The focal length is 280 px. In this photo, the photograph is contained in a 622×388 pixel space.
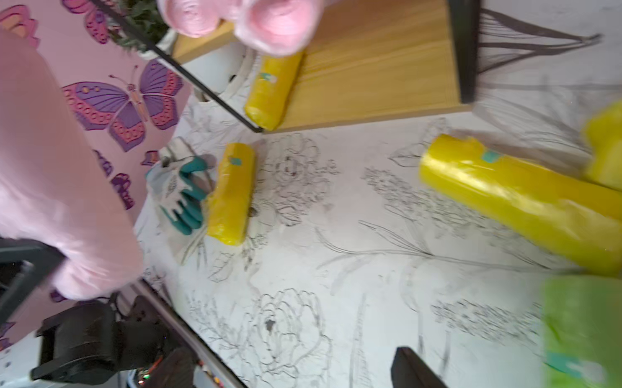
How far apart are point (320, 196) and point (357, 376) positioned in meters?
0.190

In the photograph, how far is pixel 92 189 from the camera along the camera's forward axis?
0.148 m

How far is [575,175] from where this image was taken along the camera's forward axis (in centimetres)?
24.6

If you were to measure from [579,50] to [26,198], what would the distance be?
0.420m

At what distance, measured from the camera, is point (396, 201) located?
314mm

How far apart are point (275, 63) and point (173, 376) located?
15.74 inches

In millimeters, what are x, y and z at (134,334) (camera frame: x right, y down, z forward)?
(-256, 190, 384)

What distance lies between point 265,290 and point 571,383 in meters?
0.284

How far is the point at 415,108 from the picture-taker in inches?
12.86

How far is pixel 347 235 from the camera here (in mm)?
330

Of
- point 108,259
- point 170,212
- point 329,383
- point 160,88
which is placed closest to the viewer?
point 108,259

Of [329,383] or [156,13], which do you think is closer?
[329,383]

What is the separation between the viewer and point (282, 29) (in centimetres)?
20.0

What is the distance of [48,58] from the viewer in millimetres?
491

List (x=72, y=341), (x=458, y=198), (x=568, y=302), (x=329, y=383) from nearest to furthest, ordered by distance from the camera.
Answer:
(x=568, y=302), (x=458, y=198), (x=329, y=383), (x=72, y=341)

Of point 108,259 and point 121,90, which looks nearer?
point 108,259

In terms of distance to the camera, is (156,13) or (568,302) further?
(156,13)

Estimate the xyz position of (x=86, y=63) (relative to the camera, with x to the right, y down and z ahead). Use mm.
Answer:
(-448, -241, 536)

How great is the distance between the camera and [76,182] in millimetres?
139

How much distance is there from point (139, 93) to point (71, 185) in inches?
23.19

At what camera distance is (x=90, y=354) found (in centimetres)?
31.1

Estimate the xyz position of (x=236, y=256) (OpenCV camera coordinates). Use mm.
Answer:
(-112, 87, 408)

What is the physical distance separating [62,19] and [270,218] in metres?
0.532
